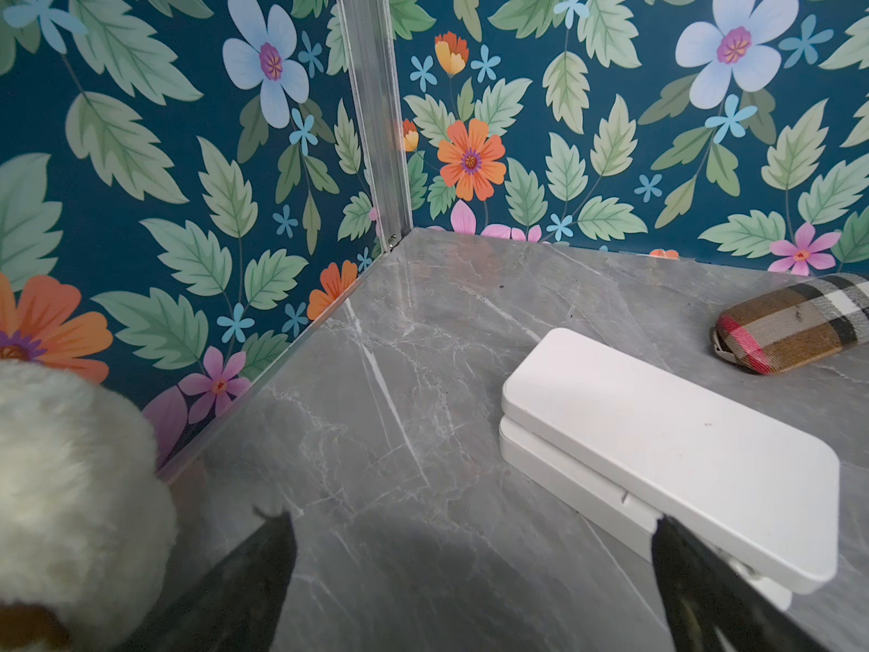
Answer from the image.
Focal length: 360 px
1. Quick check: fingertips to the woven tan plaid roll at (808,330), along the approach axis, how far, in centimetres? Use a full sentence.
Depth-wise, along the approach, the woven tan plaid roll at (808,330) lies in front of the fingers by 17.0 centimetres.
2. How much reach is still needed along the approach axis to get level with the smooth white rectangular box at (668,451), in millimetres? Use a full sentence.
In the gripper's forward direction, the gap from the tips to the smooth white rectangular box at (668,451) measures 61 millimetres.
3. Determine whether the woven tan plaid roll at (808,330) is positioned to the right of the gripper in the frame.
Yes.
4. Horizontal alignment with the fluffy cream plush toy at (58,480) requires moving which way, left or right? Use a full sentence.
Relative to the end effector, the fluffy cream plush toy at (58,480) falls on the left.
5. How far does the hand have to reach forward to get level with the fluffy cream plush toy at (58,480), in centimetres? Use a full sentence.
To be level with the fluffy cream plush toy at (58,480), the gripper must still advance 2.0 centimetres.
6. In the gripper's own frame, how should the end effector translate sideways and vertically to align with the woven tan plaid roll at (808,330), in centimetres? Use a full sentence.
Aligning the claw with the woven tan plaid roll at (808,330) in the gripper's own frame takes 23.8 centimetres to the right and 3.0 centimetres down.
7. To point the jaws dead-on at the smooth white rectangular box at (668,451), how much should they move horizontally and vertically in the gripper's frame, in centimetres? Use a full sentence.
Aligning the claw with the smooth white rectangular box at (668,451) in the gripper's frame takes 8.7 centimetres to the right and 3.3 centimetres down.
